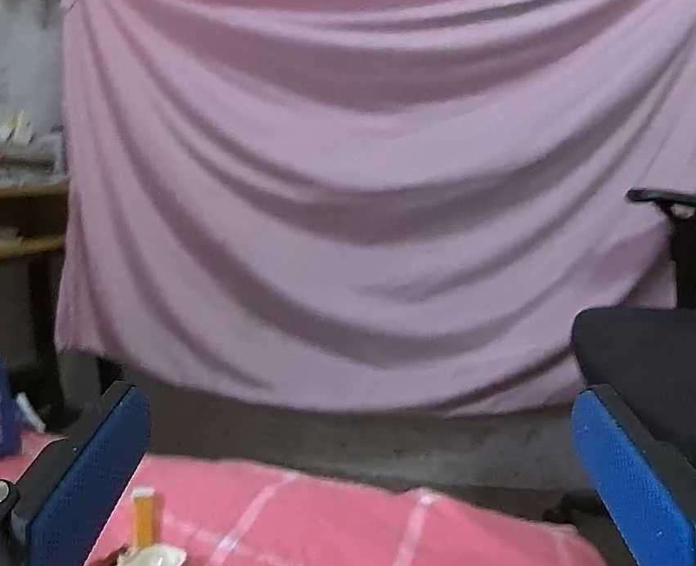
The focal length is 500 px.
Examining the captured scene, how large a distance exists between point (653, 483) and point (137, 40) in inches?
51.84

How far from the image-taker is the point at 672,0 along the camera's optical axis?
77.3cm

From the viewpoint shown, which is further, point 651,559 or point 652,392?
point 652,392

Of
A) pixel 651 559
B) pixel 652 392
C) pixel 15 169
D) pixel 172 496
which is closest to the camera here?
pixel 651 559

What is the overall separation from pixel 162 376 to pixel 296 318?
0.38 meters

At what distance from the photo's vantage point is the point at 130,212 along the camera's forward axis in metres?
1.12

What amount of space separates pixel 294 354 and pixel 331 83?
23.01 inches

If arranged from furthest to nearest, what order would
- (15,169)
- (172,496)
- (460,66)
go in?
1. (15,169)
2. (460,66)
3. (172,496)

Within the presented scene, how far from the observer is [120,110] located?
1.09 meters

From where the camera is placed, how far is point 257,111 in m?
1.04

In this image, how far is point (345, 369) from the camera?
41.59 inches

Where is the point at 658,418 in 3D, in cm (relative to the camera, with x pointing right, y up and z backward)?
(30.5, -14.0, -41.7)

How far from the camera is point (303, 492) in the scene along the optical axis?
0.34m

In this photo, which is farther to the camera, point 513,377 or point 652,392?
point 513,377

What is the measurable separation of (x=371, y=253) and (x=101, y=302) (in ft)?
2.22

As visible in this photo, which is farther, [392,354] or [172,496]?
[392,354]

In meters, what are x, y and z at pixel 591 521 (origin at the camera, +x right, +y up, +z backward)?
(0.515, -0.522, -0.900)

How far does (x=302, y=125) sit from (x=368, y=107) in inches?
5.71

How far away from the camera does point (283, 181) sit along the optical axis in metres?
1.02

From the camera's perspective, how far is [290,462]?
4.061ft

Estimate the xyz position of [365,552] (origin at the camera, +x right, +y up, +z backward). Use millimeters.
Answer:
(10, -166, -278)

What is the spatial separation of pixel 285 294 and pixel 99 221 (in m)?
0.51

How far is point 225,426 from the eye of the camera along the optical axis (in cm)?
127.0
